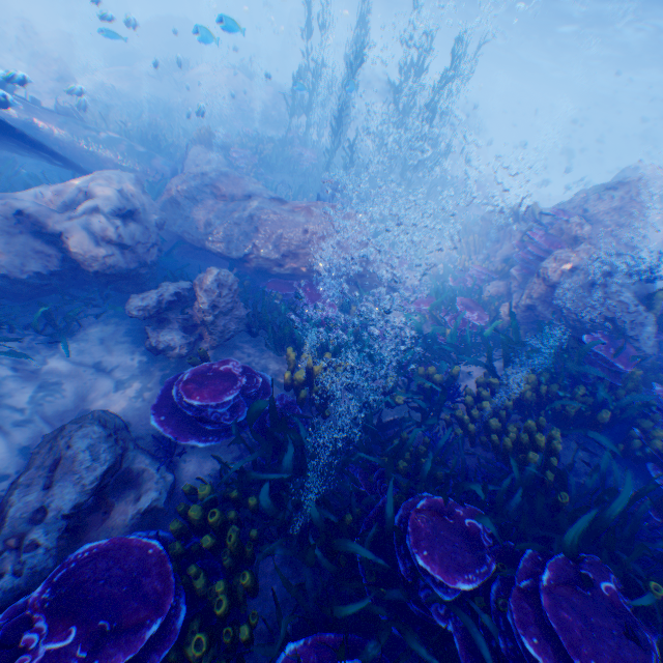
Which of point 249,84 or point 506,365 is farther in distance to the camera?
point 249,84

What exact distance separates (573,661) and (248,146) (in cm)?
1959

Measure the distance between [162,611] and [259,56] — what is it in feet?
178

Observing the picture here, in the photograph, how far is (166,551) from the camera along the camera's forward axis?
3393 mm

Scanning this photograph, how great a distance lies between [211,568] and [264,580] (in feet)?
2.06

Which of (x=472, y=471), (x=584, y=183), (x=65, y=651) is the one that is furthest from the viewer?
(x=584, y=183)

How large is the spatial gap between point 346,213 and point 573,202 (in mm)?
8135

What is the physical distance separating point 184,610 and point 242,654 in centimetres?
70

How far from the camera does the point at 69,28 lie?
3291cm

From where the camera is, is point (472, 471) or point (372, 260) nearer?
point (472, 471)

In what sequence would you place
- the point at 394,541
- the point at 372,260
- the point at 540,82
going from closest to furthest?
the point at 394,541 < the point at 372,260 < the point at 540,82

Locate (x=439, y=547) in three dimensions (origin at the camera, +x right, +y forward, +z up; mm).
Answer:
(1130, 3459, -2254)

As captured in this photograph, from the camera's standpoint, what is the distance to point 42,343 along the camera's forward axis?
245 inches

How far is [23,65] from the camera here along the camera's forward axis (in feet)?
64.2

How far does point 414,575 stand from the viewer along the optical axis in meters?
3.61

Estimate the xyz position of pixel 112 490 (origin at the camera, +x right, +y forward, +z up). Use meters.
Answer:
(-2.79, 4.22, -2.02)

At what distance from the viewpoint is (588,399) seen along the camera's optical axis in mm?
5199

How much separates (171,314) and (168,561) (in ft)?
14.6

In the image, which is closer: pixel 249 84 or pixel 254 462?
pixel 254 462

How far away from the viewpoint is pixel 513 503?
4.15 m

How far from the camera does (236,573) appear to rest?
3795 millimetres

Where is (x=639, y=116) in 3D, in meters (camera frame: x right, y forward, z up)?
(48.00, 51.62, 33.48)

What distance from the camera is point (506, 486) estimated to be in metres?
4.20
